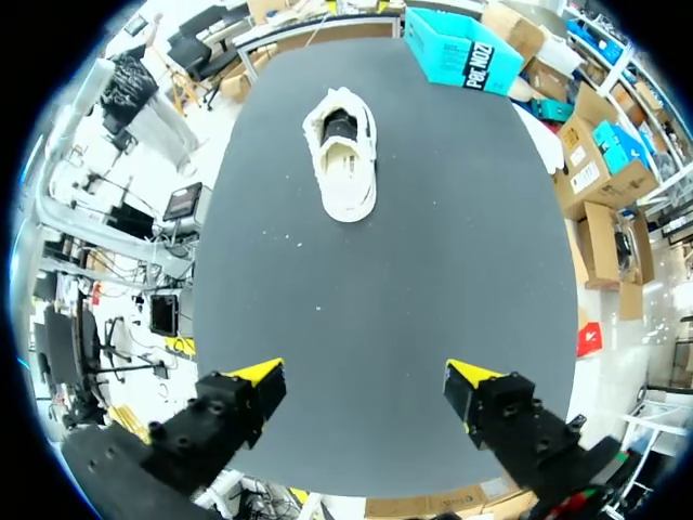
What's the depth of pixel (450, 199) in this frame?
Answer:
Around 318 mm.
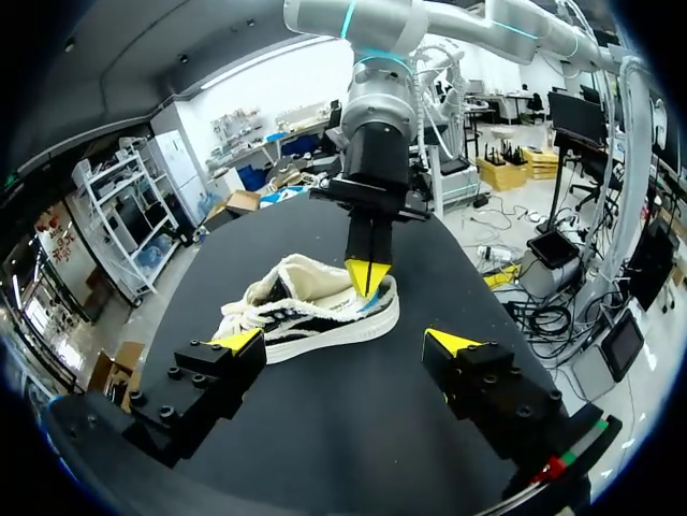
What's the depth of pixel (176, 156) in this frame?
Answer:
Around 2984 mm.
